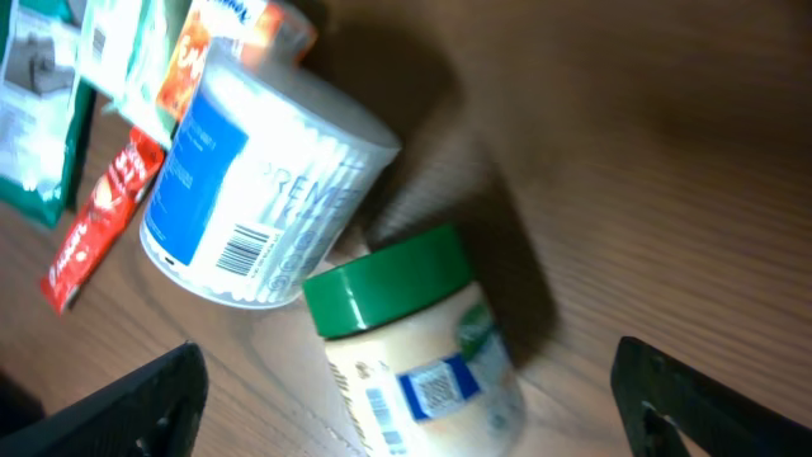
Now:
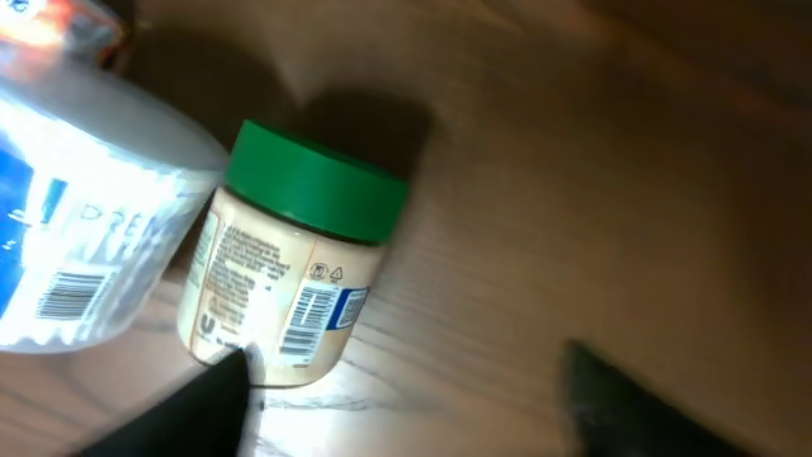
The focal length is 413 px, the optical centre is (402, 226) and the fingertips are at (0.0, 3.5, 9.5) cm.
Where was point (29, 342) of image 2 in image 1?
[208, 287]
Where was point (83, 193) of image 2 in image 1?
[264, 154]
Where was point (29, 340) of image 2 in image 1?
[208, 286]
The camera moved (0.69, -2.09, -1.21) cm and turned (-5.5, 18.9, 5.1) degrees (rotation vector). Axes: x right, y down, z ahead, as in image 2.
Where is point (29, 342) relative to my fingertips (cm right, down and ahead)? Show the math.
In image 1: (208, 287)
Lens distortion: small
Corrected for the turn = (208, 287) rotated by (5.5, -18.9, -5.1) degrees = (14, 285)
Shift in y = 285 − 342 = -57 px
Pixels from centre = 285 − 226 = 59 px
Depth = (focal length × move down − pixels from centre × move ahead) ÷ shift = (413 × (-2.09) − 59 × (-1.21)) ÷ (-57) = (-863.17 − (-71.39)) ÷ (-57) = -791.78 ÷ (-57) = 13.9 cm
Right of the camera = (x − centre x) × depth ÷ focal length = (29 − 402) × 13.9 ÷ 413 = -12.6 cm
Down from the camera = (y − centre y) × depth ÷ focal length = (342 − 226) × 13.9 ÷ 413 = 3.9 cm
Offset = (right, down, depth) − fingertips = (-12.6, 3.9, 13.9) − (0.0, 3.5, 9.5) = (-12.6, 0.4, 4.4) cm
Between the fingers? no
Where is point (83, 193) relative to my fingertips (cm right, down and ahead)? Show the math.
In image 1: (264, 154)
Lens distortion: small
Corrected for the turn = (264, 154) rotated by (5.5, -18.9, -5.1) degrees = (71, 116)
Shift in y = 116 − 193 = -77 px
Pixels from centre = 116 − 226 = -110 px
Depth = (focal length × move down − pixels from centre × move ahead) ÷ shift = (413 × (-2.09) − (-110) × (-1.21)) ÷ (-77) = (-863.17 − 133.1) ÷ (-77) = -996.27 ÷ (-77) = 12.9 cm
Right of the camera = (x − centre x) × depth ÷ focal length = (83 − 402) × 12.9 ÷ 413 = -10.0 cm
Down from the camera = (y − centre y) × depth ÷ focal length = (193 − 226) × 12.9 ÷ 413 = -1.0 cm
Offset = (right, down, depth) − fingertips = (-10.0, -1.0, 12.9) − (0.0, 3.5, 9.5) = (-10.0, -4.5, 3.4) cm
Between the fingers? no
